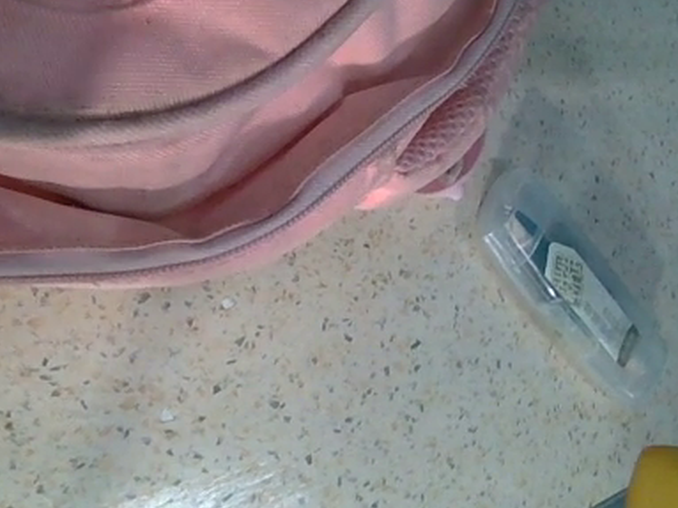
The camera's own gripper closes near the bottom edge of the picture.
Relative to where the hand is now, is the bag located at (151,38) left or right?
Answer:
Left
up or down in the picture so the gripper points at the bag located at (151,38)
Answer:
Up
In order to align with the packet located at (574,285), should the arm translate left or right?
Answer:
Right
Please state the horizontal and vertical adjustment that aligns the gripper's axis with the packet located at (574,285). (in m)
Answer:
0.127m to the right; 0.085m down
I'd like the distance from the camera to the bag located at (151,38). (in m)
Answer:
0.135m
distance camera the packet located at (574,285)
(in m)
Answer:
0.300m
